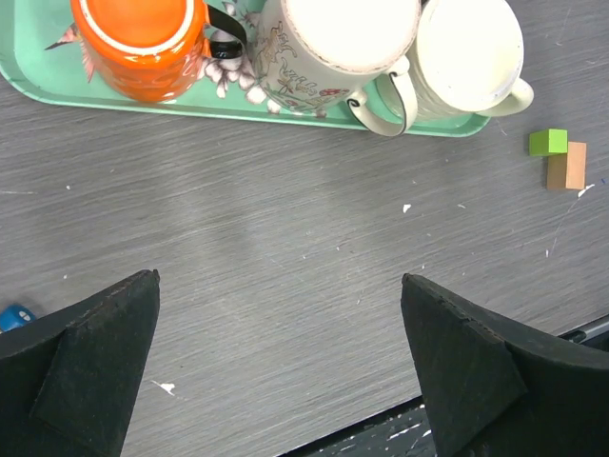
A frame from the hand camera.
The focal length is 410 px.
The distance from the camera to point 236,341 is 0.369 m.
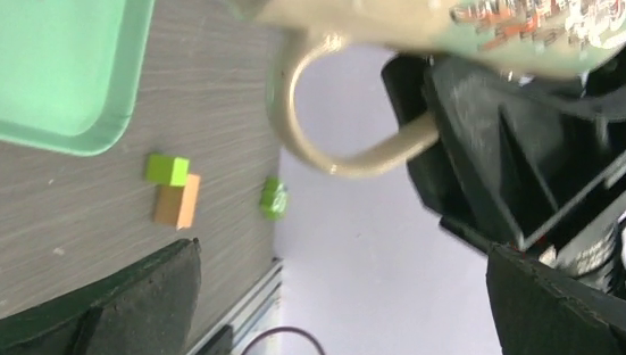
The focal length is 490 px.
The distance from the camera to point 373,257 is 0.794 m.
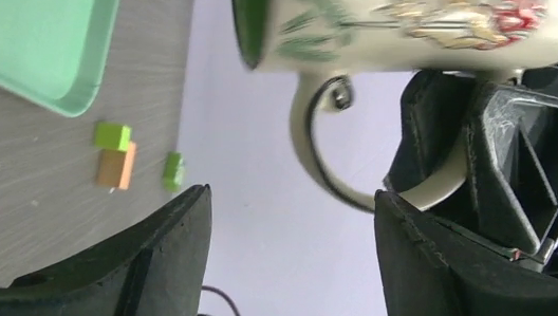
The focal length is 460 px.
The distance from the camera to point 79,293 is 0.064 m.
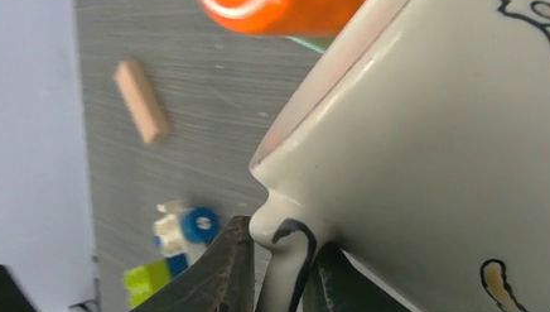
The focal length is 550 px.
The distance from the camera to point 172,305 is 0.087 m.
